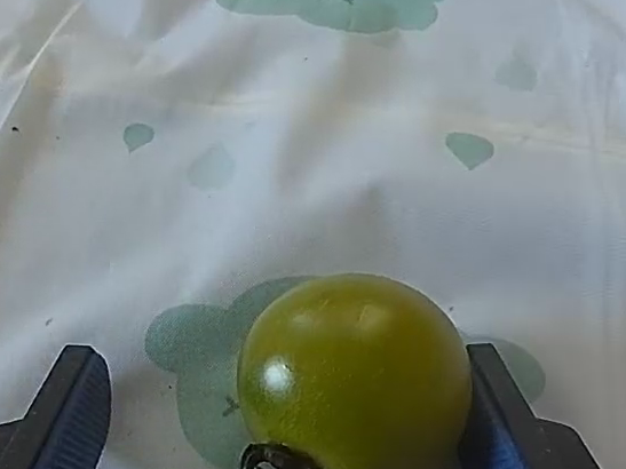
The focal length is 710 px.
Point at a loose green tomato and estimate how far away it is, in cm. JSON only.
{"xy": [355, 389], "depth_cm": 9.7}
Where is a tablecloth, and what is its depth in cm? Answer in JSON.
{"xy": [501, 112], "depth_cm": 16.8}
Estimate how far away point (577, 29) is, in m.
0.189
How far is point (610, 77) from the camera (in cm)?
17.7
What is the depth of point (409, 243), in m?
0.144
